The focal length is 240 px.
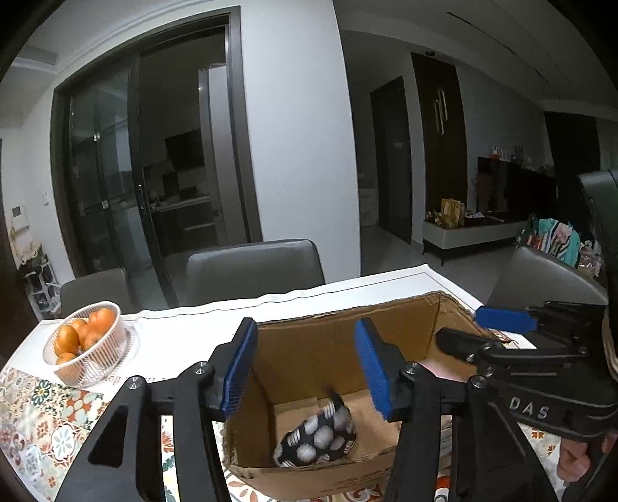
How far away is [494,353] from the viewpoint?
0.09 meters

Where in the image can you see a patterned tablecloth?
(39, 409)

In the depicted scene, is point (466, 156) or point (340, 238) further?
point (466, 156)

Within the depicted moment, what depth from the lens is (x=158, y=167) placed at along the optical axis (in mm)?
2788

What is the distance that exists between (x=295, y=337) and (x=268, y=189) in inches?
44.57

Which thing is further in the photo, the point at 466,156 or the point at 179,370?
the point at 466,156

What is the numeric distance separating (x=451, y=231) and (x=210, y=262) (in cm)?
213.0

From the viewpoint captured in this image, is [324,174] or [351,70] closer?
[324,174]

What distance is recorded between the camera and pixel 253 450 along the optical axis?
0.482 ft

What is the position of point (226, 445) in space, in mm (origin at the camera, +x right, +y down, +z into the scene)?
(-49, 113, 109)

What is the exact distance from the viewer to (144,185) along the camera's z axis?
117.6 centimetres

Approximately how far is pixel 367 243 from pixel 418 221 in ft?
2.32

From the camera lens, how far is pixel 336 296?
531mm

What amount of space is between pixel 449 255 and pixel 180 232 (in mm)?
3402

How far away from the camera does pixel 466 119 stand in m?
1.90

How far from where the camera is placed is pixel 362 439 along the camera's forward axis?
0.21 meters

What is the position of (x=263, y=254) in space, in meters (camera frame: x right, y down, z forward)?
(-0.107, -0.021, 0.596)

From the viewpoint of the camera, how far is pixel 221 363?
83 millimetres

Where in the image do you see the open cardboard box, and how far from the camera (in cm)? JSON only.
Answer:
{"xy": [348, 320], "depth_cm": 22.9}
